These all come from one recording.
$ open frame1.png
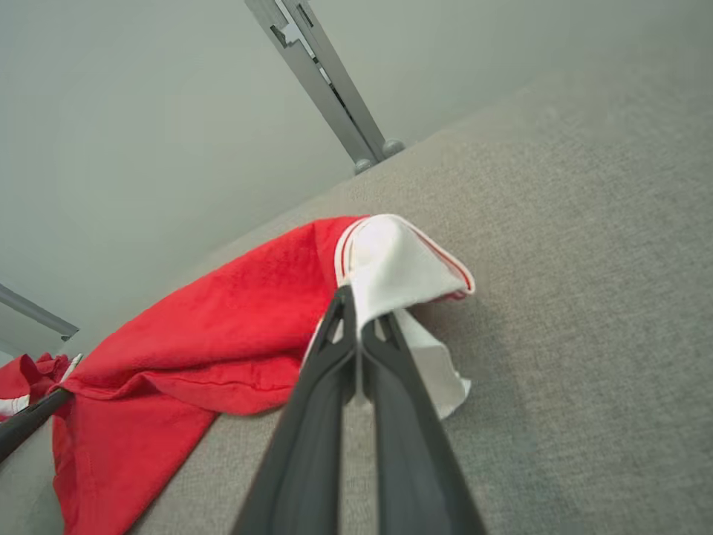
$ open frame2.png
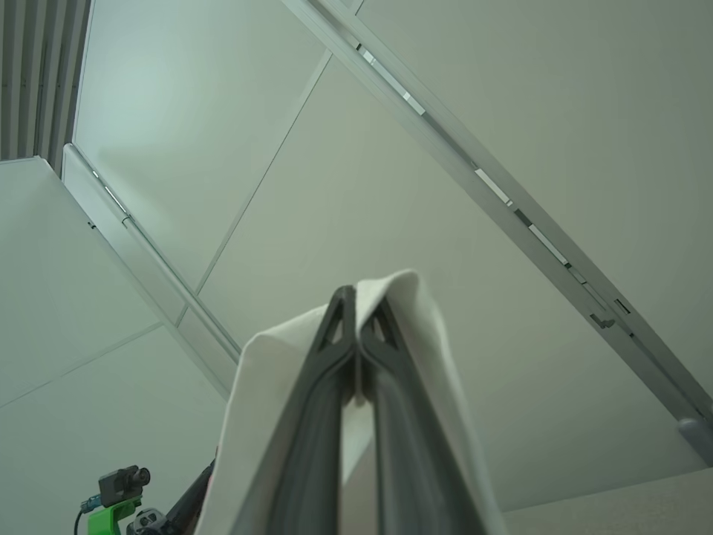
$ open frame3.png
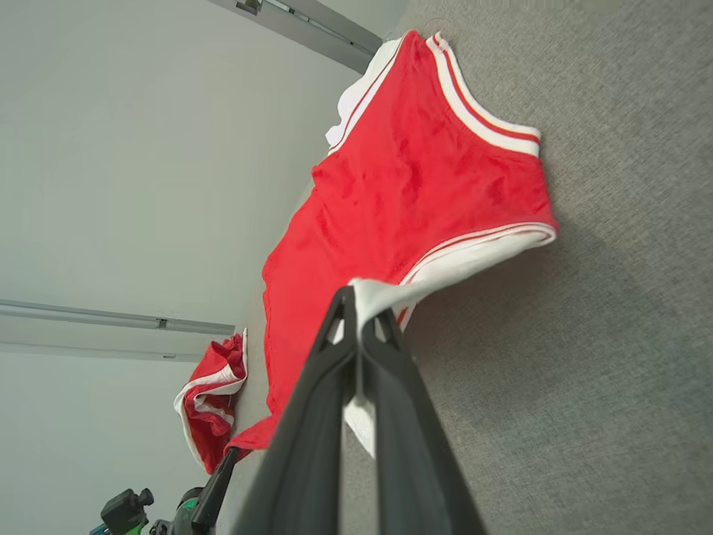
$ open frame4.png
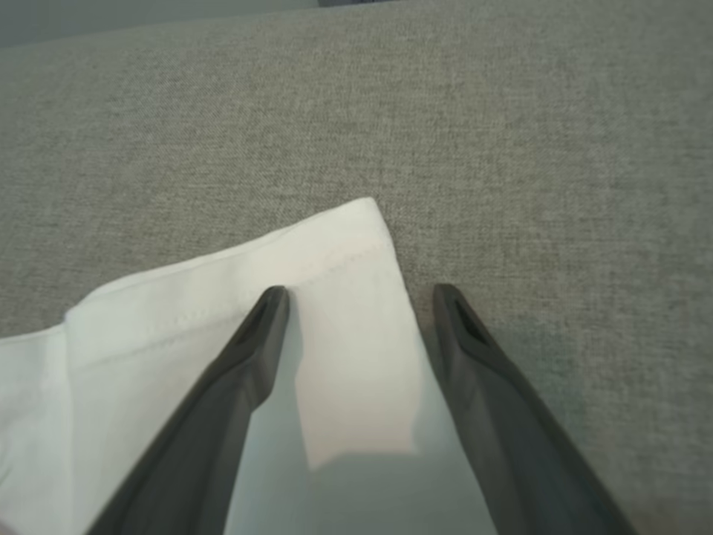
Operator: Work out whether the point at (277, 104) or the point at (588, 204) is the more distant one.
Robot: The point at (277, 104).
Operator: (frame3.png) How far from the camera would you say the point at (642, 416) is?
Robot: About 14.4 cm.
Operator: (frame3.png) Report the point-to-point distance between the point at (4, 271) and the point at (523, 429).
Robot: About 113.3 cm.
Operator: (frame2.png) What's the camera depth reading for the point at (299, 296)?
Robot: About 87.7 cm.
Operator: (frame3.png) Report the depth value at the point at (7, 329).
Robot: About 91.0 cm.
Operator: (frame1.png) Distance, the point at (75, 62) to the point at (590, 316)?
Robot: About 74.6 cm.
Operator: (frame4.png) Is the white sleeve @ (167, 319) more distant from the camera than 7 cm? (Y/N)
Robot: Y.
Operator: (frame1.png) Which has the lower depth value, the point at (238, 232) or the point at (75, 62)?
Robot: The point at (75, 62).
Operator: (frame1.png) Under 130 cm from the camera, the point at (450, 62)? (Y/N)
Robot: Y.
